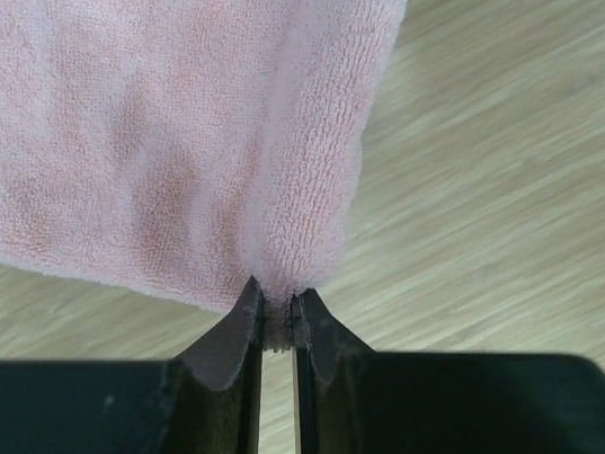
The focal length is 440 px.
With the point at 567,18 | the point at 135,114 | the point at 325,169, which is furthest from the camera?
the point at 567,18

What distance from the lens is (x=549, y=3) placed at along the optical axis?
178 millimetres

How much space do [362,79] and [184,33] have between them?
0.07 metres

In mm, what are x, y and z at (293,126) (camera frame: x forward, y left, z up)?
(136, 3, 31)

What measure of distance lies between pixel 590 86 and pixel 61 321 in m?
0.26

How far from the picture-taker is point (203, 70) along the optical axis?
0.514 feet

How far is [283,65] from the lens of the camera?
14.8 cm

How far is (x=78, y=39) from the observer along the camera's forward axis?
15.4 centimetres

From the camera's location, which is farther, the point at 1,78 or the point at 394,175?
the point at 394,175

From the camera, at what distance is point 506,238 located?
8.15 inches

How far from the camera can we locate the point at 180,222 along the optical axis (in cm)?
15.3

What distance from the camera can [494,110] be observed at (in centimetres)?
18.9

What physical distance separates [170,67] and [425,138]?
106 mm

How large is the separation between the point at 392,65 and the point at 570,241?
0.12 m

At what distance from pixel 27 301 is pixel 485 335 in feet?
0.72

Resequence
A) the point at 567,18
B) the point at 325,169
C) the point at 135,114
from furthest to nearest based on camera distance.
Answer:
the point at 567,18
the point at 135,114
the point at 325,169

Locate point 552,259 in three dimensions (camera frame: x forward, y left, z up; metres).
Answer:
(0.212, -0.119, -0.016)

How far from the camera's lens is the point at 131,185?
0.511 feet

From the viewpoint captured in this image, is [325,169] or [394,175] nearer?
[325,169]

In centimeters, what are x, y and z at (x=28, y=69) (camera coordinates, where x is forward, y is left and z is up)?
(15.5, 9.8, 5.6)

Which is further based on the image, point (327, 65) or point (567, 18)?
point (567, 18)

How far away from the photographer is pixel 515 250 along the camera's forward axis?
0.21 m

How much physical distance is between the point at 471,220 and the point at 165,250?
0.442ft
